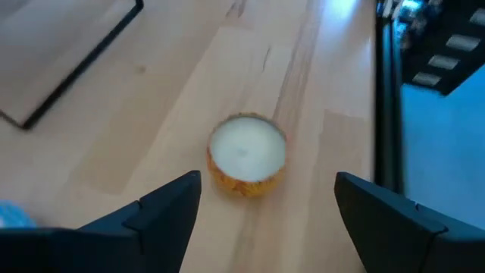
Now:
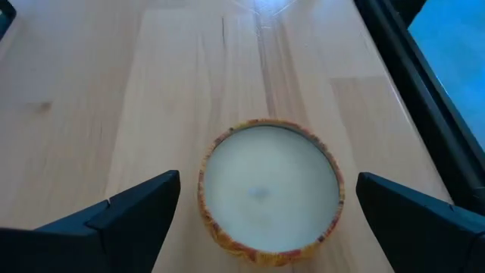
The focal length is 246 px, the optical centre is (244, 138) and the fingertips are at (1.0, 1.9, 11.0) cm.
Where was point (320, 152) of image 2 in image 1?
[284, 142]
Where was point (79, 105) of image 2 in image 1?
[162, 74]
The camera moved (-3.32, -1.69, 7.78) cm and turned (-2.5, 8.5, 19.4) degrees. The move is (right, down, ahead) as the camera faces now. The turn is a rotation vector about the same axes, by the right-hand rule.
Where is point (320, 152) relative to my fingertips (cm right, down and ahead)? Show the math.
Match in image 1: (284, 142)
Lens distortion: small
Without the rotation = (284, 142) rotated by (2.5, -8.5, -19.4) degrees = (245, 124)
Disparity in x = 245 - 320 = -75 px
Pixels from centre = 245 - 244 = 1 px
Depth = (focal length * move right - pixels from centre * move ahead) / disparity = (246 * (-3.32) - 1 * 7.78) / (-75) = (-816.72 - 7.78) / (-75) = -824.5 / (-75) = 11.0 cm
Right of the camera = (x - centre x) * depth / focal length = (320 - 244) * 11.0 / 246 = 3.4 cm
Down from the camera = (y - centre y) * depth / focal length = (152 - 138) * 11.0 / 246 = 0.6 cm
Offset = (right, down, depth) - fingertips = (3.4, 0.6, 11.0) - (1.0, 1.9, 11.0) = (2.4, -1.3, 0.0) cm
Between the fingers? maybe
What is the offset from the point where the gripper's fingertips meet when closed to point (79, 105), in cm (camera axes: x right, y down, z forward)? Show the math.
Match in image 1: (162, 74)
Lens distortion: small
Without the rotation = (162, 74) rotated by (2.5, -8.5, -19.4) degrees = (98, 98)
Disparity in x = 98 - 79 = 19 px
Pixels from centre = 98 - 244 = -146 px
Depth = (focal length * move right - pixels from centre * move ahead) / disparity = (246 * (-3.32) - (-146) * 7.78) / 19 = (-816.72 - (-1135.88)) / 19 = 319.16 / 19 = 16.8 cm
Right of the camera ≈ -11.4 cm
Down from the camera ≈ -2.4 cm
Offset = (right, down, depth) - fingertips = (-11.4, -2.4, 16.8) - (1.0, 1.9, 11.0) = (-12.4, -4.3, 5.8) cm
Between the fingers? no
